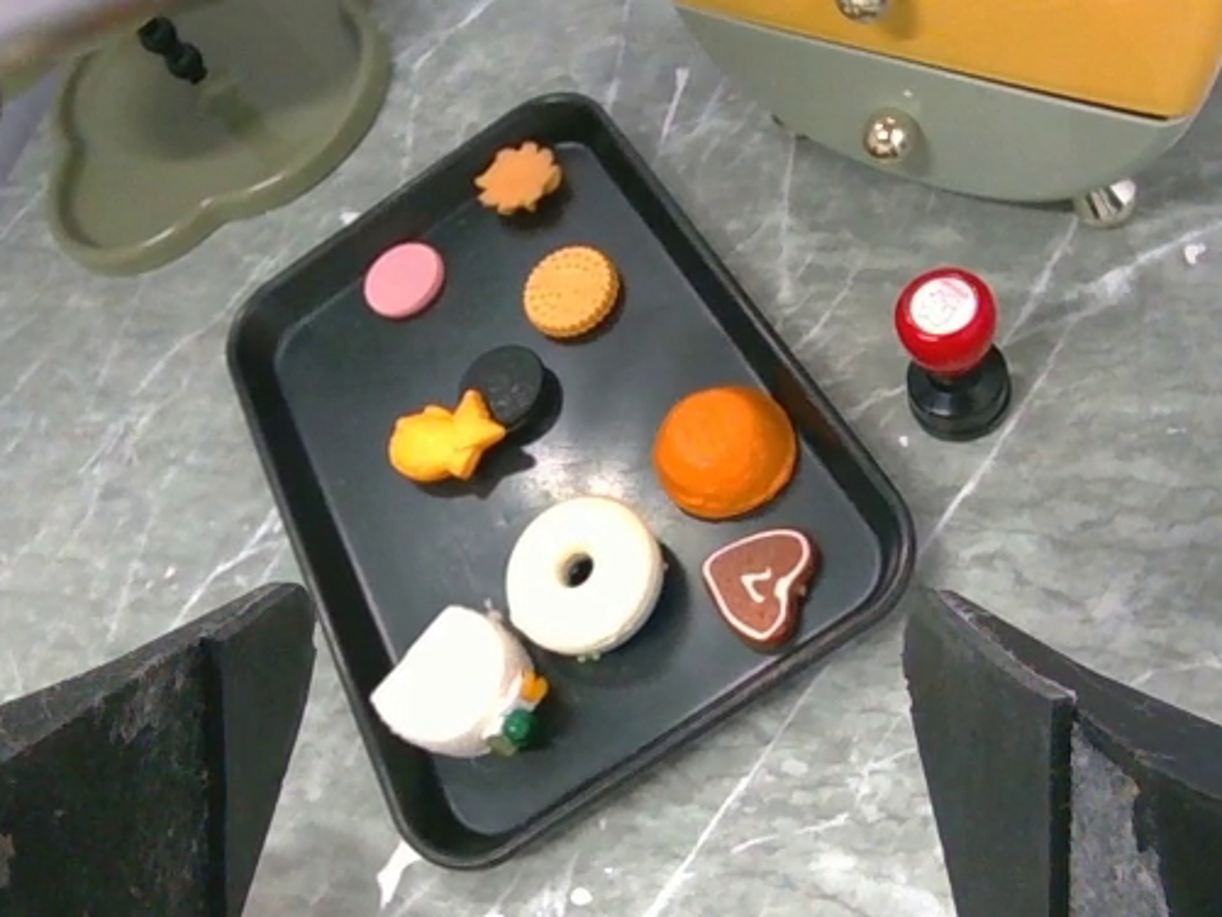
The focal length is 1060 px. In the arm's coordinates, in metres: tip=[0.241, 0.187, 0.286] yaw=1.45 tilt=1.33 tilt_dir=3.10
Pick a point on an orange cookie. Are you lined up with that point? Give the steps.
Orange cookie: at (571, 284)
Where the gripper would land, going straight down: (882, 844)
Offset right in the image ≈ -0.125 m
Offset up in the image ≈ 0.265 m
Image right, in the arm's axes = (cos(yaw), sin(yaw)) = (cos(1.45), sin(1.45)) = (0.121, 0.993)
Image up, in the arm's axes = (-sin(yaw), cos(yaw)) = (-0.993, 0.121)
Move = offset right × image right + offset up × image up = -0.125 × (0.121, 0.993) + 0.265 × (-0.993, 0.121) = (-0.278, -0.092) m
New position = tip + move = (0.241, 0.187) + (-0.278, -0.092) = (-0.037, 0.095) m
Length of the move = √((-0.278)² + (-0.092)²) = 0.293 m
Lined up (within 0.02 m)? 0.293 ≥ 0.02, so no
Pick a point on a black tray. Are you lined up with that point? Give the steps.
Black tray: at (401, 545)
Where the gripper would land, going straight down: (882, 844)
Offset right in the image ≈ -0.215 m
Offset up in the image ≈ 0.144 m
Image right, in the arm's axes = (cos(yaw), sin(yaw)) = (cos(1.45), sin(1.45)) = (0.121, 0.993)
Image up, in the arm's axes = (-sin(yaw), cos(yaw)) = (-0.993, 0.121)
Move = offset right × image right + offset up × image up = -0.215 × (0.121, 0.993) + 0.144 × (-0.993, 0.121) = (-0.169, -0.196) m
New position = tip + move = (0.241, 0.187) + (-0.169, -0.196) = (0.072, -0.009) m
Length of the move = √((-0.169)² + (-0.196)²) = 0.259 m
Lined up (within 0.02 m)? 0.259 ≥ 0.02, so no
